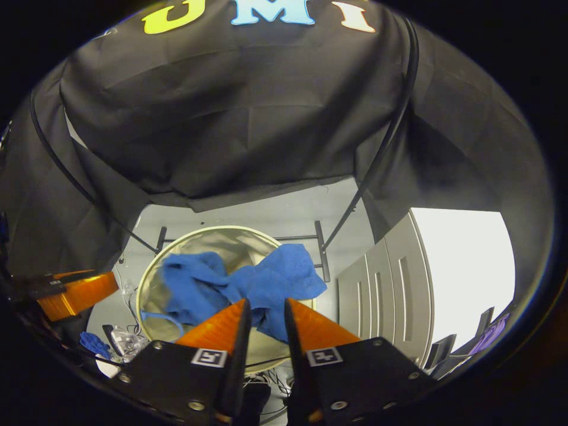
Input: Estimate how far from the lens the hamper at (207, 234) is. Measure in m. No need to be exact.
Output: 0.42
Input: Depth of pixel (265, 215) from the viewer in m? No need to be exact.
Output: 0.99
Input: Which one's further back, the white panelled cabinet at (390, 296) or pixel (244, 159)?
Output: pixel (244, 159)
Input: From where the camera is, is pixel (404, 215) the more distant one compared to pixel (362, 94)?
Output: Yes.
Input: how far the hamper at (207, 234) from the white panelled cabinet at (390, 296)
Measure in m. No need to be exact.
Output: 0.46
Input: Work out how much farther pixel (229, 213) lies from the camera than pixel (165, 100) does. Measure in m. No need to be exact.
Output: 0.47
Input: Tell me the distance between the camera and pixel (255, 84). Measure in m. No need to be exact.
Output: 0.57
